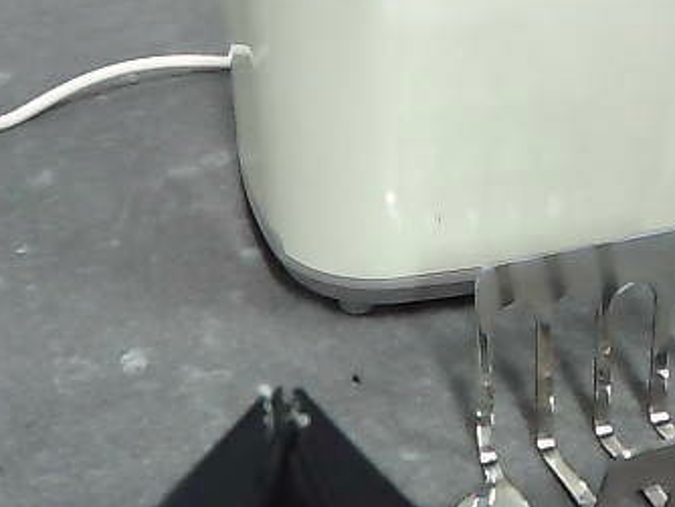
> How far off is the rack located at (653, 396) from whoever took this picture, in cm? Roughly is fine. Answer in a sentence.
The rack located at (653, 396) is at a depth of 30 cm.
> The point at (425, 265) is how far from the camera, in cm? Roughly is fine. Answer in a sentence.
From the lens, the point at (425, 265) is about 32 cm away.
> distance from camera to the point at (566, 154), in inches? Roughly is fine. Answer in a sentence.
The estimated depth of the point at (566, 154) from the camera is 12 in.
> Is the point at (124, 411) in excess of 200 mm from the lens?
Yes
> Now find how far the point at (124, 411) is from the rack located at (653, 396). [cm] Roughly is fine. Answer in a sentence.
A string stretched from the rack located at (653, 396) to the point at (124, 411) would measure 17 cm.
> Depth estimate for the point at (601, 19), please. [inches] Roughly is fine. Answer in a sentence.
In this image, the depth of the point at (601, 19) is roughly 11 in.
